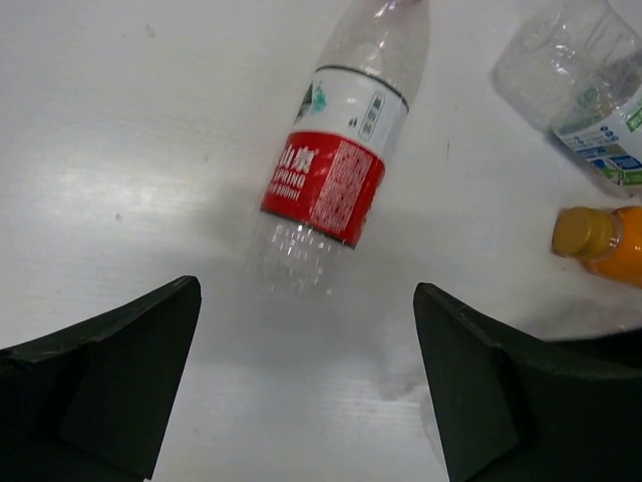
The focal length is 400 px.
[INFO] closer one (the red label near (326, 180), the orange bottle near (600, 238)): The red label
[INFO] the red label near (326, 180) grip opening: 5.7 cm
